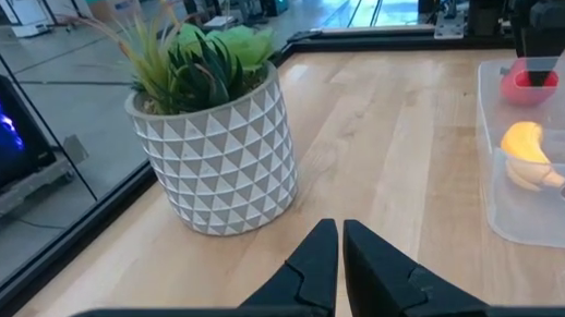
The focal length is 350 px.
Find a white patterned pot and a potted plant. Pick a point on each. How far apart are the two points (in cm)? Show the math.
White patterned pot: pixel (217, 149), depth ≈ 27.9 cm
Potted plant: pixel (205, 102), depth ≈ 27.0 cm
Offset across the image ≈ 3.6 cm
Depth offset = 27.9 - 27.0 = 0.9 cm
Total distance = √(offset across the image² + depth offset²) = √(3.6² + 0.9²) = 3.7 cm
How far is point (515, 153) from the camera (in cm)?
32.3
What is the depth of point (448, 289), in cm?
6.4
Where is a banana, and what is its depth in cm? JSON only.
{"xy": [530, 172], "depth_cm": 24.4}
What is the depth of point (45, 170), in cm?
190.8
